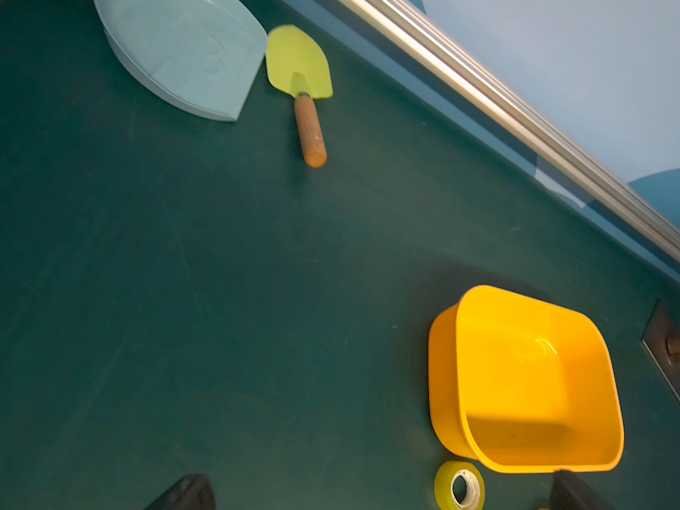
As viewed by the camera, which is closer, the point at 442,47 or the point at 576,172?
the point at 442,47

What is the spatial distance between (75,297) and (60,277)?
0.051 ft

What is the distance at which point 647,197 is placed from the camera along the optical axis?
527 mm

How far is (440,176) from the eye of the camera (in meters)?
0.449

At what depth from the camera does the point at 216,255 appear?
30.5cm

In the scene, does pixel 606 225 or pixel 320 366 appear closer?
pixel 320 366

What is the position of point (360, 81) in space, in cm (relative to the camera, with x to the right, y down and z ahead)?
(2.9, -20.5, 44.9)

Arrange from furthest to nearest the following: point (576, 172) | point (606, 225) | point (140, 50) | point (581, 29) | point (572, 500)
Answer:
point (606, 225), point (576, 172), point (581, 29), point (140, 50), point (572, 500)

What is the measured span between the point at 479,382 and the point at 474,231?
183 millimetres

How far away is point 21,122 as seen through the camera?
0.289 m

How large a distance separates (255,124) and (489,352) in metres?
0.345

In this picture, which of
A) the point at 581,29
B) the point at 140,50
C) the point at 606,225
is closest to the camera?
the point at 140,50

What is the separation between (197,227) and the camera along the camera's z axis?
1.010 ft

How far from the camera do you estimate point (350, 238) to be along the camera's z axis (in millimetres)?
362

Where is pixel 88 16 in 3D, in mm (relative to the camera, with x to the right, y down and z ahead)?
(-212, -191, 338)

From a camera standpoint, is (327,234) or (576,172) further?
(576,172)

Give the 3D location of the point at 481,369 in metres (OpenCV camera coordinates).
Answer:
(0.161, 0.123, 0.365)

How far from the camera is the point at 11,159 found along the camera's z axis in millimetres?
278

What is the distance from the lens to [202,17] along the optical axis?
1.234 ft

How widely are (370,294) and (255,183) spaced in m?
0.150

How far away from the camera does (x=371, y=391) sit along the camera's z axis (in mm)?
313

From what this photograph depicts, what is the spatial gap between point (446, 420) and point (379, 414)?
0.062 m

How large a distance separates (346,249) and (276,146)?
0.121m
